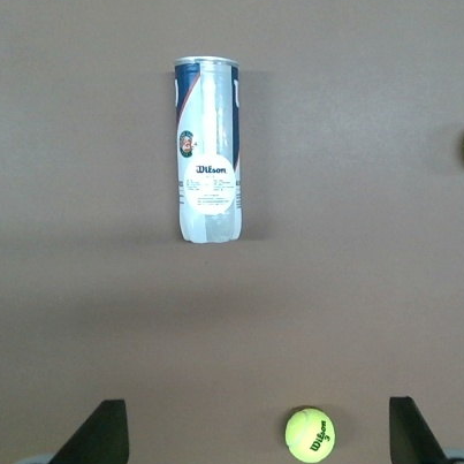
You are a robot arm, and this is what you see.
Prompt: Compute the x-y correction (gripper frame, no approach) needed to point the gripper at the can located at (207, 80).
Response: Left: 7.5 centimetres, up: 20.0 centimetres.

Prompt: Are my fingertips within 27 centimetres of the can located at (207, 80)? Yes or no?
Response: No.

